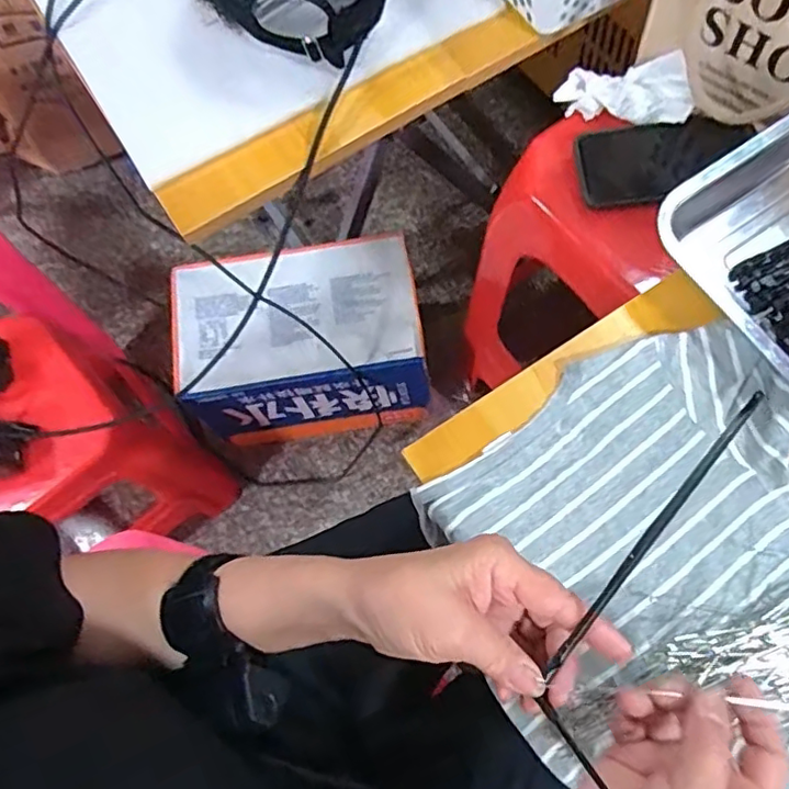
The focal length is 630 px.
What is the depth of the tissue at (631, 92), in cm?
59.8
